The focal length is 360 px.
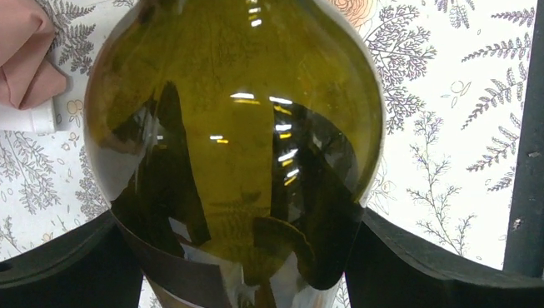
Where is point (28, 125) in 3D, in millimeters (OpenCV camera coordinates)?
(-194, -23, 273)

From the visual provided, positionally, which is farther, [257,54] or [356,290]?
[356,290]

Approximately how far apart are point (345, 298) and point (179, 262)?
24.8 centimetres

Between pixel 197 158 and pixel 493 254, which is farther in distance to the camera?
pixel 493 254

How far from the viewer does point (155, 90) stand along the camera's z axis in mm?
65

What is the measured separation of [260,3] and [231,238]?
0.044 m

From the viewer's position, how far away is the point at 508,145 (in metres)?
0.236

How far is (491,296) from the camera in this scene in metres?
0.054

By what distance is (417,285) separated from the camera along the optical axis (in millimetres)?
77

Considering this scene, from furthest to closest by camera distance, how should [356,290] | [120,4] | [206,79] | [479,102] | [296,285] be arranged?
[120,4], [479,102], [356,290], [296,285], [206,79]

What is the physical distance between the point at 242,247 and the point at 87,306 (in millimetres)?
43

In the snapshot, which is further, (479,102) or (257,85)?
(479,102)

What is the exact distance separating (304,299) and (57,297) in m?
0.057

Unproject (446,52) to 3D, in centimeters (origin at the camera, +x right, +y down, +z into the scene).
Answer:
(10.7, -6.3, 22.7)

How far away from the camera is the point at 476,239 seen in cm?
25.9

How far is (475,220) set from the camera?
0.255m

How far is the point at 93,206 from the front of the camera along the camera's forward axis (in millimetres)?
312

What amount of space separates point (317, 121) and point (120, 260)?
0.075 meters

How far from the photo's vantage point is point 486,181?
0.806ft

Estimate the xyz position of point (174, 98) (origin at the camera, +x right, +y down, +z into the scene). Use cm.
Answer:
(-1.8, -1.0, 6.3)

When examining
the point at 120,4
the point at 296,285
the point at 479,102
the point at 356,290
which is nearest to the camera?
the point at 296,285

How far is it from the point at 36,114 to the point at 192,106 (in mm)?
262

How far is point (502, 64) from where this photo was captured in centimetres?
22.3
